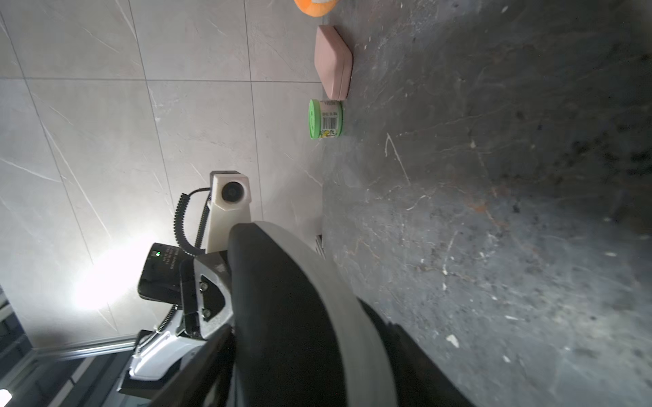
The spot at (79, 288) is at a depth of 69.5 cm.
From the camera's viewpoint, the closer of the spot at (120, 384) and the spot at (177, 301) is the spot at (177, 301).
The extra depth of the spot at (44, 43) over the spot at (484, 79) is 36.7 cm.
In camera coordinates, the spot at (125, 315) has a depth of 74.8 cm.
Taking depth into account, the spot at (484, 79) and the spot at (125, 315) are 103.2 cm apart.
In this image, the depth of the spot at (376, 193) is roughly 29.8 cm.
